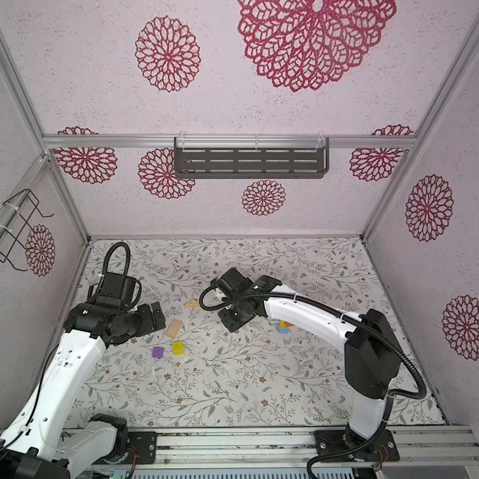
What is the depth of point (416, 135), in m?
0.941
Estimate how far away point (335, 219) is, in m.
1.235
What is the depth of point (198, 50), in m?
0.775
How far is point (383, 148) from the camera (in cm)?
99.1
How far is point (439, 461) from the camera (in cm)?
74.5
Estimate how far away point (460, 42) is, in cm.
76.5
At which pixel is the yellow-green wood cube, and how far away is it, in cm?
(179, 349), 92.4 cm
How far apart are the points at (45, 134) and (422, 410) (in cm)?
137.5
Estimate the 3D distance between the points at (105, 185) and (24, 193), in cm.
29.9
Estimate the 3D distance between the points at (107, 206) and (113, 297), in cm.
67.8
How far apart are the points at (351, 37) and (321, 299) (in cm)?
76.1
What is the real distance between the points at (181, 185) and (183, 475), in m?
0.892
